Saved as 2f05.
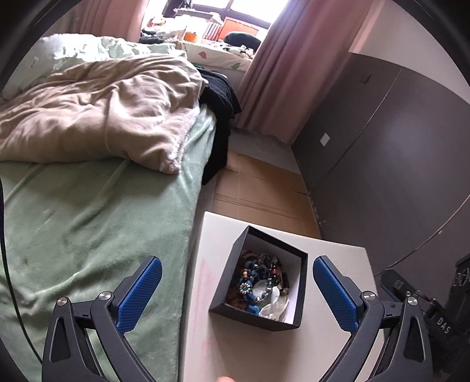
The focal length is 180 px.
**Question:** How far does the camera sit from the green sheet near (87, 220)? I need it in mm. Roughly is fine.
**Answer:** It's 203 millimeters away.

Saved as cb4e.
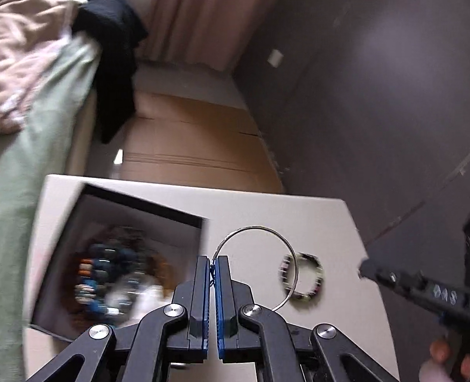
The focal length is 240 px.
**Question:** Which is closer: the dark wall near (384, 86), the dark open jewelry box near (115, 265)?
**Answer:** It's the dark open jewelry box.

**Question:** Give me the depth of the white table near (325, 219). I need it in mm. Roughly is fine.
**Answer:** That's 345 millimeters.

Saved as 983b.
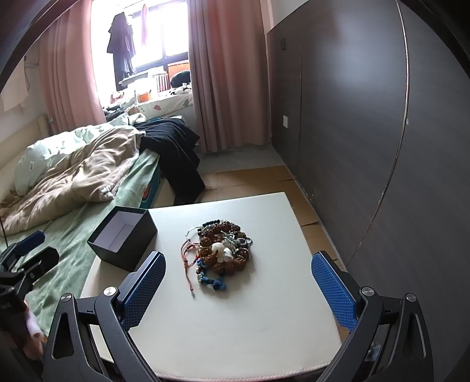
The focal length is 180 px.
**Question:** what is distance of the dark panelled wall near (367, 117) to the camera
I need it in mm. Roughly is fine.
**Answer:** 440 millimeters, roughly.

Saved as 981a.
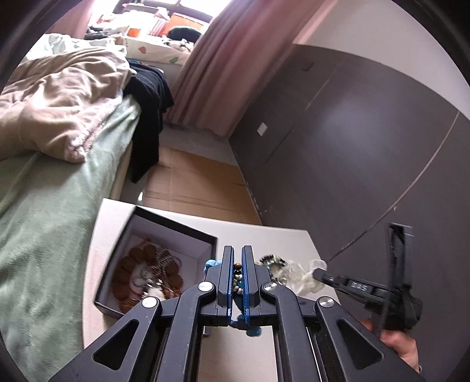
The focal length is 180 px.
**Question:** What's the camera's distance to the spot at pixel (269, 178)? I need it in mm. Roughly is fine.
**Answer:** Roughly 1126 millimeters.

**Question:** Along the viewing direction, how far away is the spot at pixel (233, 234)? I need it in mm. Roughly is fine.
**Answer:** It's roughly 308 millimeters from the lens.

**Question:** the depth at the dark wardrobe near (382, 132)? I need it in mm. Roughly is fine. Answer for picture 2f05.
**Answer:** The depth is 688 millimeters.

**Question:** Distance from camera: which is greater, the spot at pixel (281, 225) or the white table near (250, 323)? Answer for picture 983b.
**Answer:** The spot at pixel (281, 225) is the more distant one.

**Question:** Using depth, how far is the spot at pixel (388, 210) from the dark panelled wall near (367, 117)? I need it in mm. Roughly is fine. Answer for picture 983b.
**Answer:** That's roughly 311 millimeters.

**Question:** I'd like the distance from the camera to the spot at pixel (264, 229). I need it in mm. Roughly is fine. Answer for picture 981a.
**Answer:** Approximately 356 millimeters.

